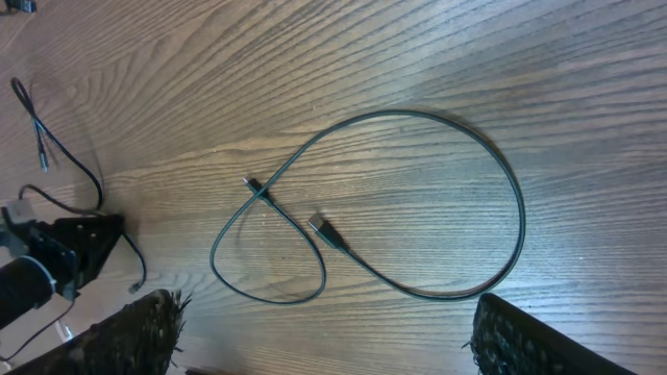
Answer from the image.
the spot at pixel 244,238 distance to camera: 0.400 m
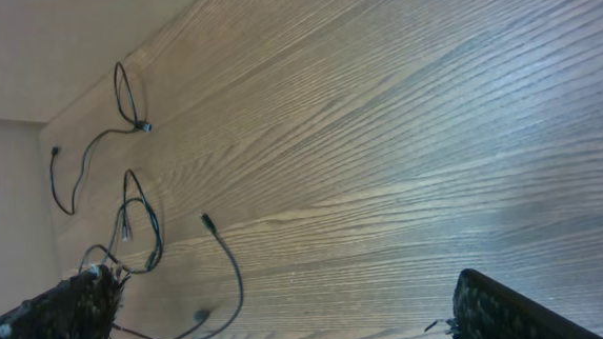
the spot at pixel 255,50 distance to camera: 0.492 m
